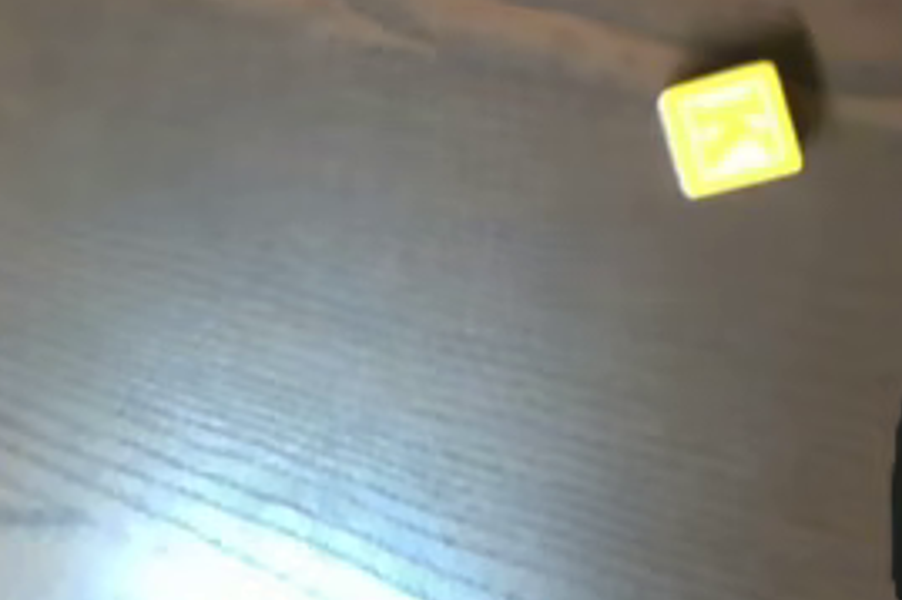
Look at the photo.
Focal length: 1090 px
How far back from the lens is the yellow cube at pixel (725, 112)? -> Approximately 28.8 cm.
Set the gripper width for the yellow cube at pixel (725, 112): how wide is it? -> Approximately 3.1 cm.
